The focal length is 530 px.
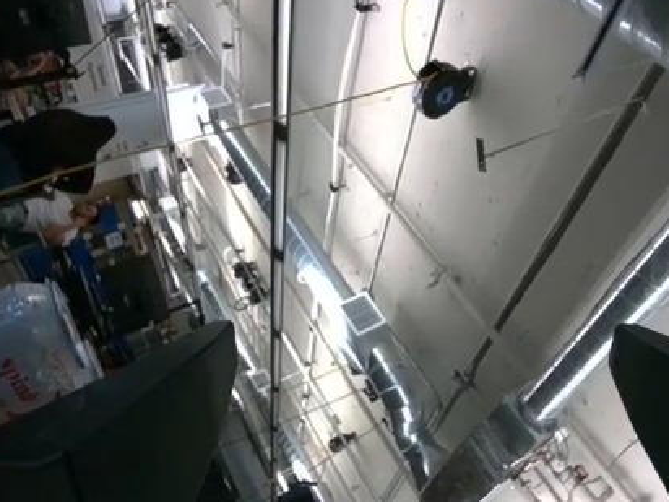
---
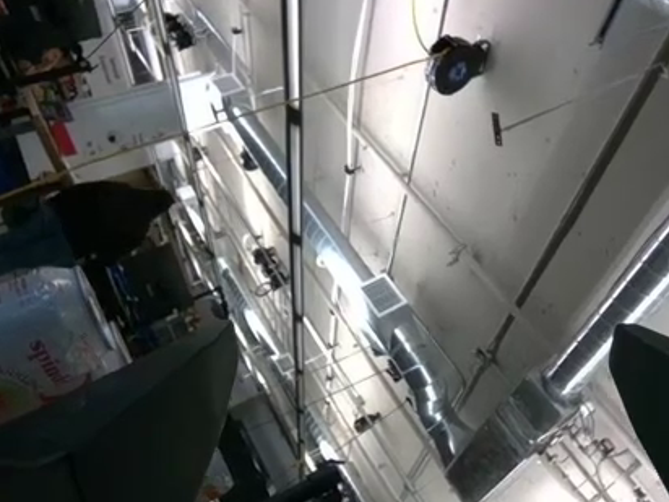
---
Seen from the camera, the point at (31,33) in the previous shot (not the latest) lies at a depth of 3.0 meters.
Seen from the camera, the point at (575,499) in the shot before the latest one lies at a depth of 3.1 meters.
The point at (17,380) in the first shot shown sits 0.2 meters from the camera.
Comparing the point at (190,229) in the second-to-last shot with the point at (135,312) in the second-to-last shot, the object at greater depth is the point at (190,229) in the second-to-last shot.
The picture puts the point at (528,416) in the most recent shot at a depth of 3.0 meters.
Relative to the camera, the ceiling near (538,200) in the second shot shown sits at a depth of 2.8 meters.
